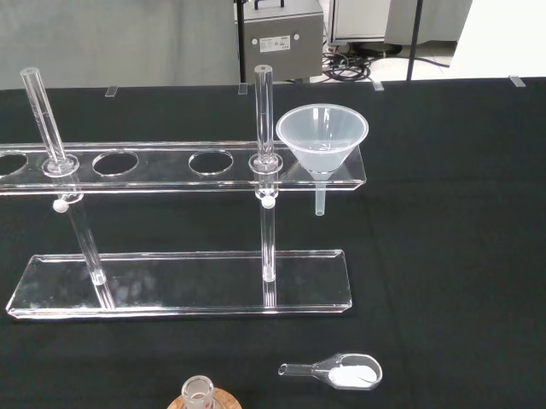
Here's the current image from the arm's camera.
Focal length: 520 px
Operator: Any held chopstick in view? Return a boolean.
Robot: false
Operator: Any can in view? Return a boolean.
Robot: false
Operator: In this image, is the cone-shaped funnel over 70 cm away from the camera? Return a boolean. (Use none if it's out of view.)
Robot: false
